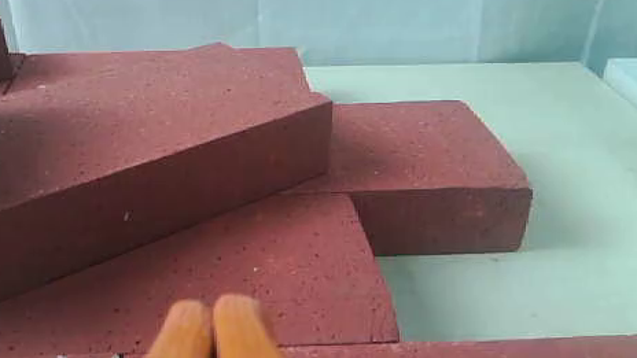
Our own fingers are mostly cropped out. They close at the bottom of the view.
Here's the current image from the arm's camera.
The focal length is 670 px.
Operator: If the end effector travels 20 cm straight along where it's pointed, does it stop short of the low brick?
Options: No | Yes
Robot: Yes
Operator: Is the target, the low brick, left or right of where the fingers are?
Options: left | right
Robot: right
